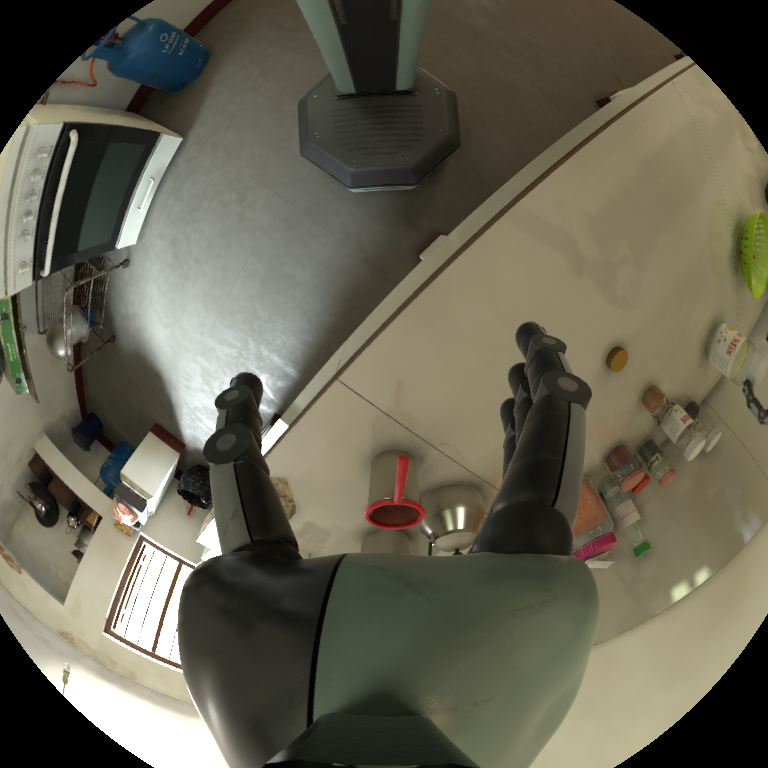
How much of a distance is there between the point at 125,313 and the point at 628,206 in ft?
7.042

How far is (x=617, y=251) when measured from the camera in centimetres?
22.2

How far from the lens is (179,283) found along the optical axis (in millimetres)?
1037

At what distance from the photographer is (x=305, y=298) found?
1115 mm

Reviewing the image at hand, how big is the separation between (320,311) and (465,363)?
961mm

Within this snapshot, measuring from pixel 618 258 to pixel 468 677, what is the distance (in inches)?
16.13

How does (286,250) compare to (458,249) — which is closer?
(458,249)

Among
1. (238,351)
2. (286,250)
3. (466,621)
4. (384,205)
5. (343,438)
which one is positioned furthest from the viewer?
(238,351)

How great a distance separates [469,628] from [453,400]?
0.342 m

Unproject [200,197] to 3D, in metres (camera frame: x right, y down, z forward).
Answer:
(-0.833, -0.846, 0.814)

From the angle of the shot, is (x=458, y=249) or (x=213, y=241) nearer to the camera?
(x=458, y=249)

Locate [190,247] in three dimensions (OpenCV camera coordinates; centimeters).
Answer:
(-92.8, -65.4, 94.2)

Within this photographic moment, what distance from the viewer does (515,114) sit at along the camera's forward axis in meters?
0.612

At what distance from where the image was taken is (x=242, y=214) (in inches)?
34.95

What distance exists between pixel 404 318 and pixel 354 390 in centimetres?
11.5

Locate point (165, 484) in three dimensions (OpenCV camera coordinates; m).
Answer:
(-1.748, 0.804, 1.553)

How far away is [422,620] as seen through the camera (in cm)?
2.2

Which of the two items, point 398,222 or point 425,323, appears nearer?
point 425,323

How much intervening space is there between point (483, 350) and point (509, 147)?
1.080 metres

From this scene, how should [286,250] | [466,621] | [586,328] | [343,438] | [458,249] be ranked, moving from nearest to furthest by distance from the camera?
[466,621]
[458,249]
[586,328]
[343,438]
[286,250]

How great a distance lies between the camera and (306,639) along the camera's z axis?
0.020 metres

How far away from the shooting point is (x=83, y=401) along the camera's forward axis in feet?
4.897

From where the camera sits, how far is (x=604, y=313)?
271 millimetres
